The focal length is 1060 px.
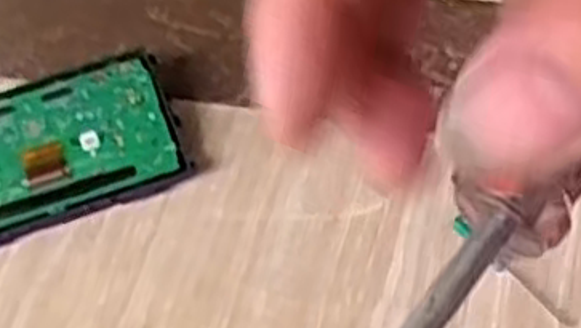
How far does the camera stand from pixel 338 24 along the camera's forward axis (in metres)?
0.16

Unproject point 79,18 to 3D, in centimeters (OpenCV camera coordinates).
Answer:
(-16.8, -11.6, 87.2)

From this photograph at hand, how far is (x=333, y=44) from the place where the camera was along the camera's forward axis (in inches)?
6.46

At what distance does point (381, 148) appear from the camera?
181 mm

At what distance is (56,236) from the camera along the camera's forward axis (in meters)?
0.76

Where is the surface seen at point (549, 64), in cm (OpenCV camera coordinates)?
(3.7, -1.4, 14.8)

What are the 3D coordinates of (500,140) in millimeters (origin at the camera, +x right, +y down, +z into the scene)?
(30, -4, 151)

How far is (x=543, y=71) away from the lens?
0.487 ft

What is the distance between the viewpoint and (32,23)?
34.72 inches

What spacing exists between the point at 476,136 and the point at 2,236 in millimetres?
657

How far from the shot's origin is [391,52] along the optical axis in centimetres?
18.7

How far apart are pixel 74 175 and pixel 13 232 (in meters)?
0.06

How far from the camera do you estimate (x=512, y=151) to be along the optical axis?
0.497ft

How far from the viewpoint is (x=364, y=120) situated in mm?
180
